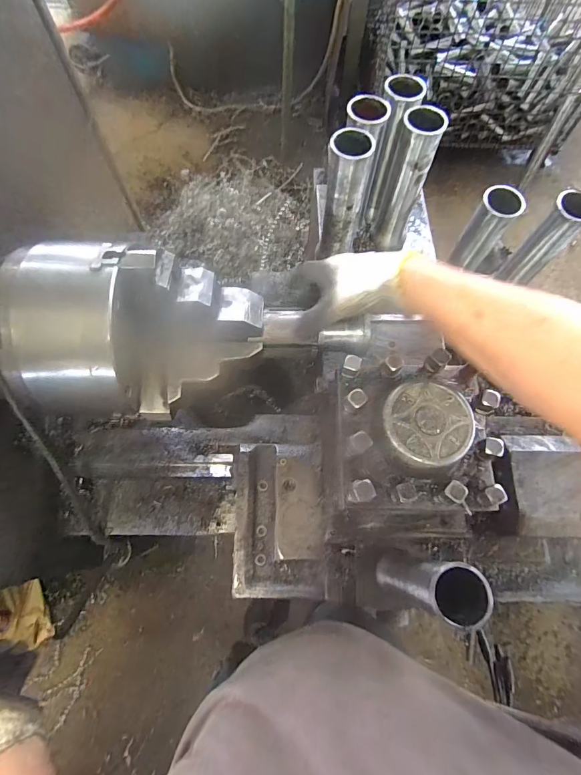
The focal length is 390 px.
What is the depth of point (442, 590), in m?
0.38
